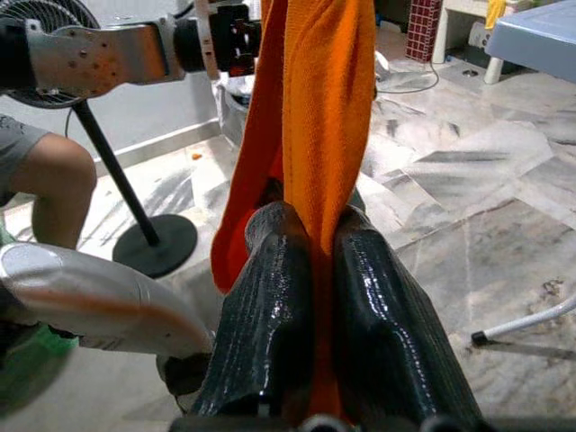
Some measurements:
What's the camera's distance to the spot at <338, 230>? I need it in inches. 2.9 in.
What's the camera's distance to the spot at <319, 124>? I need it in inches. 3.2 in.
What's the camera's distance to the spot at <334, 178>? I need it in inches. 3.1 in.
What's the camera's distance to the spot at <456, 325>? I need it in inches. 36.4 in.
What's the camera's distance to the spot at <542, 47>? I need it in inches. 17.7 in.
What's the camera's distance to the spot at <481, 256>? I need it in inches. 41.7 in.
